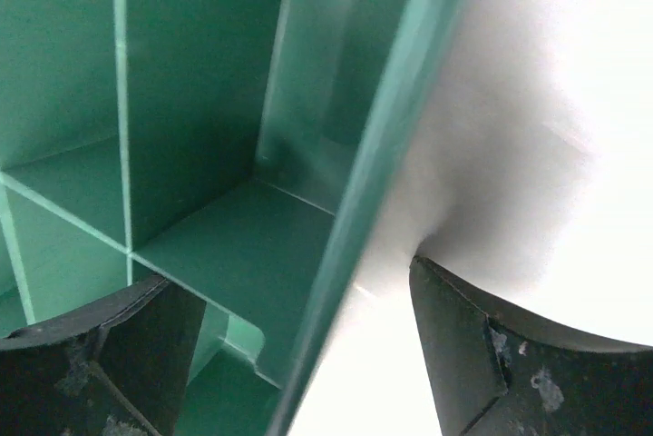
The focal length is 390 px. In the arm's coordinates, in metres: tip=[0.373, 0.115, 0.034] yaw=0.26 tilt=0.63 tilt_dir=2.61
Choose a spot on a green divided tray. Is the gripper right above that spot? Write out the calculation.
Green divided tray: pixel (167, 140)
Going straight down, the gripper lands at: (332, 238)
Gap right in the image: about -0.022 m
Gap up in the image: about 0.053 m
Image right, in the arm's axes = (cos(yaw), sin(yaw)) = (cos(0.26), sin(0.26)) = (0.966, 0.257)
Image up, in the arm's axes = (-sin(yaw), cos(yaw)) = (-0.257, 0.966)
Move = gap right * image right + gap up * image up = -0.022 * (0.966, 0.257) + 0.053 * (-0.257, 0.966) = (-0.035, 0.046) m
Target = tip + move = (0.373, 0.115) + (-0.035, 0.046) = (0.338, 0.161) m
Length of the move = sqrt((-0.035)^2 + 0.046^2) = 0.058 m
Lined up (within 0.02 m)? 0.058 >= 0.02, so no
